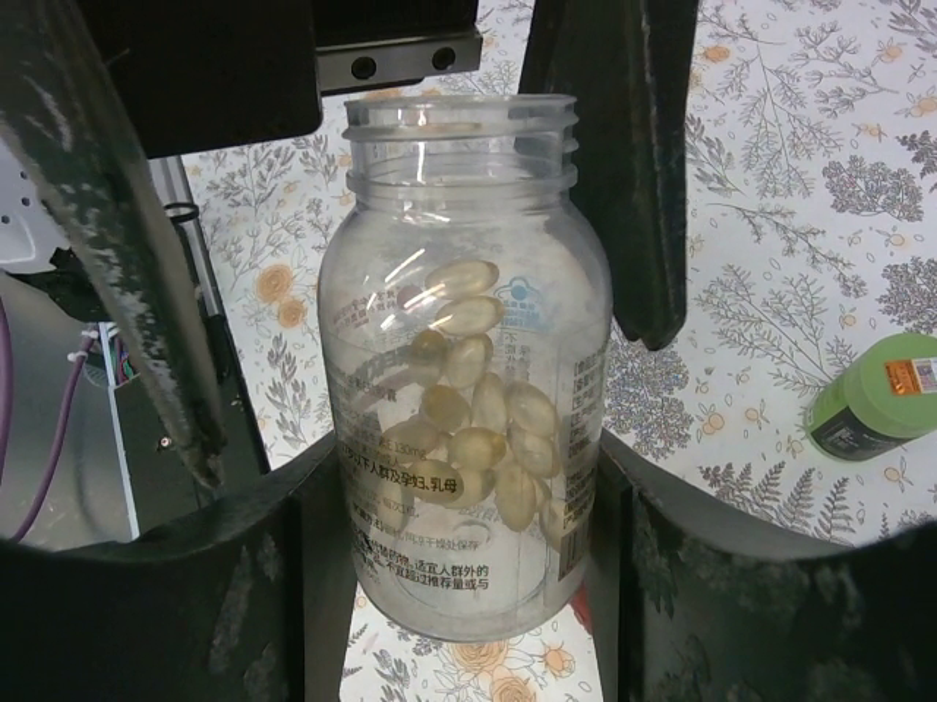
1. The pill near (460, 278) — depth (inches)?
The estimated depth of the pill near (460, 278) from the camera is 3.3 in.
2. Tell me which of the green bottle near (880, 405) and the floral cloth near (811, 146) sits nearer to the lens.
Between the floral cloth near (811, 146) and the green bottle near (880, 405), the nearer to the camera turns out to be the green bottle.
3. From end to end, how long is the pill near (460, 278) (inches)?
Lengthwise, the pill near (460, 278) comes in at around 0.4 in.
